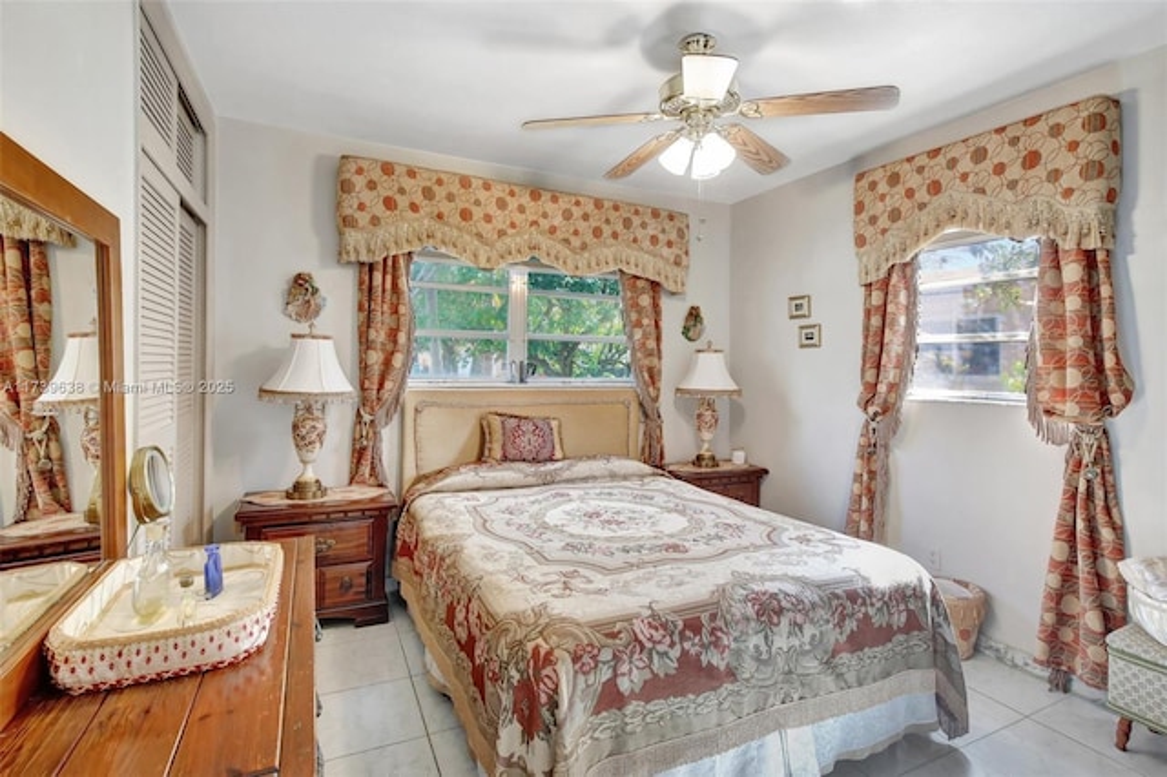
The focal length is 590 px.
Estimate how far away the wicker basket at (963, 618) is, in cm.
274.0
